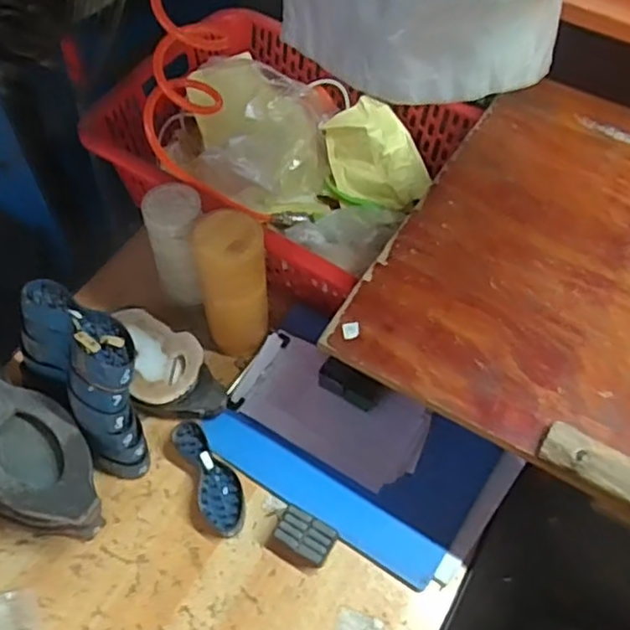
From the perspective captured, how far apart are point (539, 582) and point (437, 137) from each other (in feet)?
3.17

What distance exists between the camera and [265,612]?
0.70 meters

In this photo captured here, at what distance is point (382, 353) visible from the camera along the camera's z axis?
626 mm

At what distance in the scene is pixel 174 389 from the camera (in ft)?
2.56

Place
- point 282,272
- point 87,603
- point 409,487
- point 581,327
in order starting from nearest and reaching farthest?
point 581,327, point 87,603, point 409,487, point 282,272

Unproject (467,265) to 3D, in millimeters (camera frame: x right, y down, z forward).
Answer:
(156, -51, 683)

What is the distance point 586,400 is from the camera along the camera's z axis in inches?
23.56

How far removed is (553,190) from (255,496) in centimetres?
48.2

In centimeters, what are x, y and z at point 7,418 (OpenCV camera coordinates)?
(-33.3, 11.2, 72.3)

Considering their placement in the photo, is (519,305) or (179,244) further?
(179,244)

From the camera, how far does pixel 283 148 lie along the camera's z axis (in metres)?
0.90

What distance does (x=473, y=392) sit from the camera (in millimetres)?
600

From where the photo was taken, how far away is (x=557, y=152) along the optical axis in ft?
2.53

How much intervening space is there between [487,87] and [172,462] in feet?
1.77

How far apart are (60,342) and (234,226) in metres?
0.21

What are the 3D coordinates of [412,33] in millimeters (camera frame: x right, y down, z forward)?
(64, -183, 434)

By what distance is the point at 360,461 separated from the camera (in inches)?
31.23

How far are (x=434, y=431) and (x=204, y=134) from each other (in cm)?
50.8

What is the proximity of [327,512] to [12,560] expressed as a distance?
1.141ft

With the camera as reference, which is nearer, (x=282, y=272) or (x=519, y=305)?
(x=519, y=305)

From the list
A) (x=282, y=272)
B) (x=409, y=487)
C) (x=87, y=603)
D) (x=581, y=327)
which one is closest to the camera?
(x=581, y=327)

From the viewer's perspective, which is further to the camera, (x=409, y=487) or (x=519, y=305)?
(x=409, y=487)

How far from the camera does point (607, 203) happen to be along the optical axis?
73.1cm
